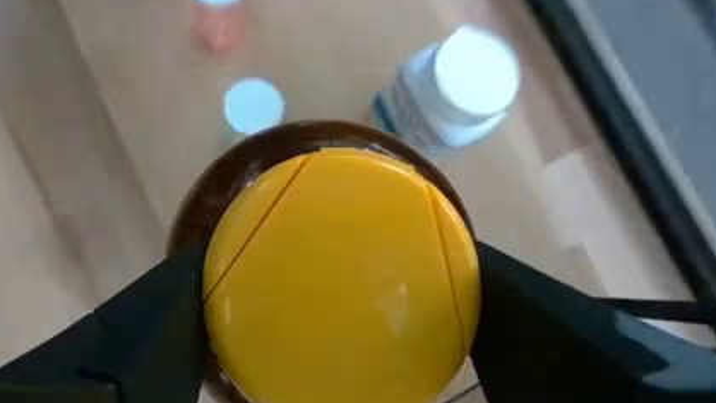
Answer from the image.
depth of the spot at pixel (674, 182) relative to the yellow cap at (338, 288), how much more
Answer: 29.8 cm
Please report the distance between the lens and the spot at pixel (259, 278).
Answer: 9.0 cm
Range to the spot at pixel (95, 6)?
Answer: 29.3 cm
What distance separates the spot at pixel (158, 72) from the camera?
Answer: 29.6 cm
